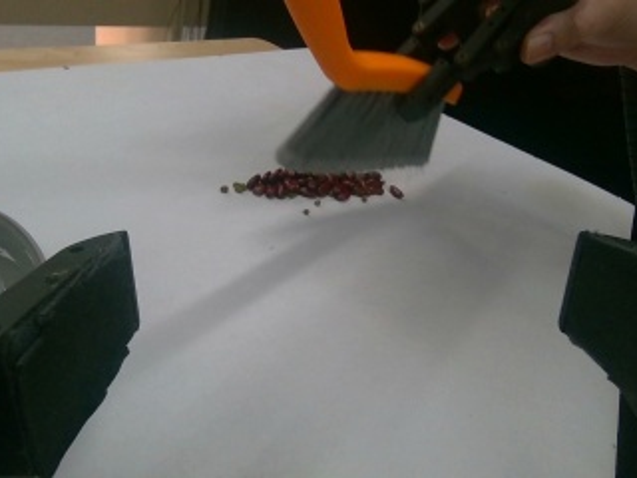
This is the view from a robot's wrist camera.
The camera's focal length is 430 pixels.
Find the difference in distance from the camera, the spot at pixel x=160, y=132 versus the spot at pixel x=596, y=295. I need it in centimeters. Leave out the unit.
25.5
dist the spot at pixel x=460, y=255 to the spot at pixel x=138, y=82 (centimeters)? Leave out the unit.
33.1
Is the spot at pixel x=138, y=82 nearer to the point the photo was taken from than the spot at pixel x=174, y=315?
no
Guess how far the spot at pixel x=257, y=245 is from the lens. I need it in centimeters. Leave out the unit.
26.3
Less than 80 cm between the lens and the spot at pixel x=460, y=255?
yes
